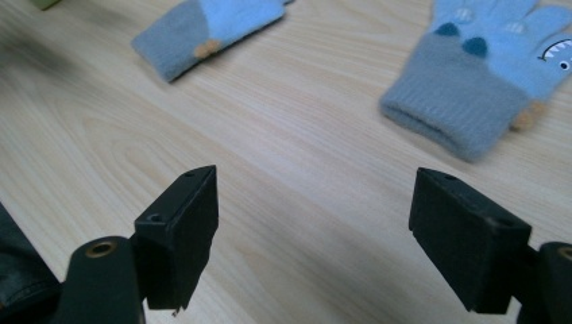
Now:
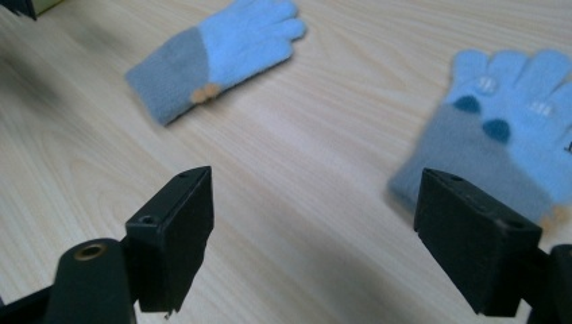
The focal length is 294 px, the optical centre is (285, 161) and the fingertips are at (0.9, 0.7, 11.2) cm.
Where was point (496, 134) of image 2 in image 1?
[475, 49]
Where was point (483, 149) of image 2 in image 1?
[464, 65]
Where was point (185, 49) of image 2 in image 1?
[186, 16]
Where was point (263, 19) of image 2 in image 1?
out of view
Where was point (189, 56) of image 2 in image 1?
[190, 21]
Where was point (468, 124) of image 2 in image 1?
[449, 46]
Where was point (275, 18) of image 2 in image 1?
out of view
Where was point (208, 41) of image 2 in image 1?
[207, 8]
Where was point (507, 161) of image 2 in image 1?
[487, 71]
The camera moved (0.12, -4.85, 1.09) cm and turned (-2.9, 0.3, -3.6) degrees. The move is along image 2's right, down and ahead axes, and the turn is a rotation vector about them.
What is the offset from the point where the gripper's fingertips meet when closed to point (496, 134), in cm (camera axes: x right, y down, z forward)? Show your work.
Same point in image 1: (475, 49)
Lens distortion: small
Without the rotation = (475, 49) rotated by (2.9, -0.3, 3.6) degrees = (484, 44)
Parallax in y = 44 − 134 = -90 px
Pixels from centre = 44 − 161 = -117 px
Depth = (focal length × move down − pixels from centre × move ahead) ÷ parallax = (294 × (-4.85) − (-117) × 1.09) ÷ (-90) = (-1425.9 − (-127.53)) ÷ (-90) = -1298.37 ÷ (-90) = 14.4 cm
Right of the camera ≈ 10.5 cm
Down from the camera ≈ -1.4 cm
Offset = (right, down, depth) − fingertips = (10.5, -1.4, 14.4) − (0.9, 0.7, 11.2) = (9.6, -2.1, 3.2) cm
Would the fingertips close on that exact spot? no
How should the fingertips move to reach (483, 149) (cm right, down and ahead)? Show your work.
Same point in image 1: (464, 65)
Lens distortion: small
Without the rotation = (464, 65) rotated by (2.9, -0.3, 3.6) degrees = (471, 60)
Parallax in y = 60 − 149 = -89 px
Pixels from centre = 60 − 161 = -101 px
Depth = (focal length × move down − pixels from centre × move ahead) ÷ parallax = (294 × (-4.85) − (-101) × 1.09) ÷ (-89) = (-1425.9 − (-110.09)) ÷ (-89) = -1315.81 ÷ (-89) = 14.8 cm
Right of the camera = (x − centre x) × depth ÷ focal length = (483 − 285) × 14.8 ÷ 294 = 10.0 cm
Down from the camera = (y − centre y) × depth ÷ focal length = (149 − 161) × 14.8 ÷ 294 = -0.6 cm
Offset = (right, down, depth) − fingertips = (10.0, -0.6, 14.8) − (0.9, 0.7, 11.2) = (9.1, -1.3, 3.6) cm
Would the fingertips close on that exact spot? no
